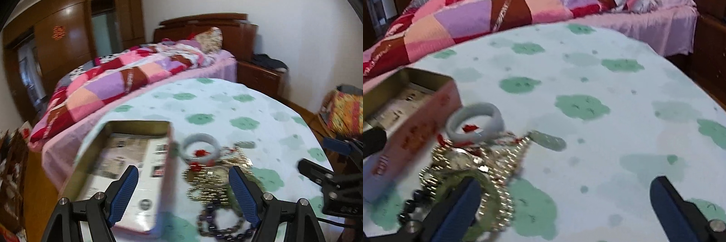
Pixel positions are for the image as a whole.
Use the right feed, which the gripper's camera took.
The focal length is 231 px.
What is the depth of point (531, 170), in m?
0.226
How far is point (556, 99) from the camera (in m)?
0.310
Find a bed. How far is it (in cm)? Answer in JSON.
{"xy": [534, 3], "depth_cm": 97.0}
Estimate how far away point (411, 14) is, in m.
1.146
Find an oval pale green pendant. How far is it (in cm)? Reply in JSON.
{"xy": [550, 142], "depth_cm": 25.5}
